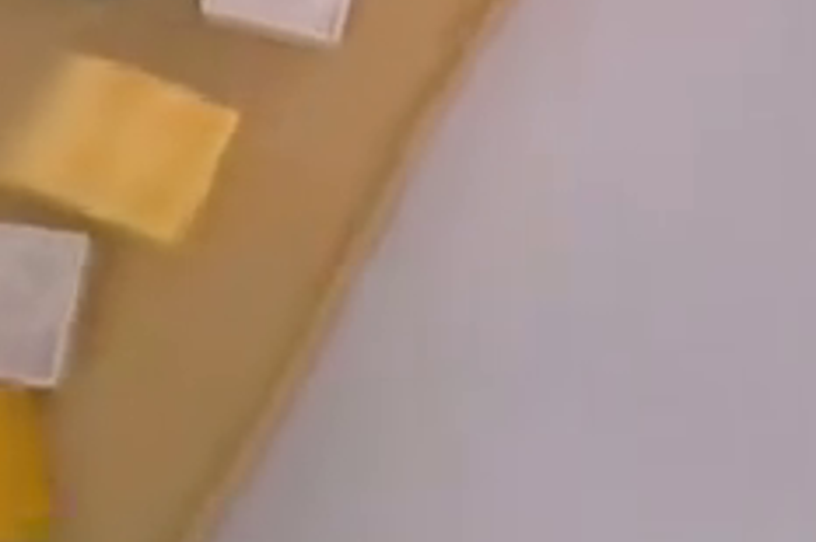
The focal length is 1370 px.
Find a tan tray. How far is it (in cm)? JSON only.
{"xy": [201, 333], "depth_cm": 29.6}
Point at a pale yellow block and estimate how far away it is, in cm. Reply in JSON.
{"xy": [124, 148], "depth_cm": 28.8}
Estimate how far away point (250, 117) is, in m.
0.313
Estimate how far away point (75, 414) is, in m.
0.287
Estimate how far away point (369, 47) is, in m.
0.321
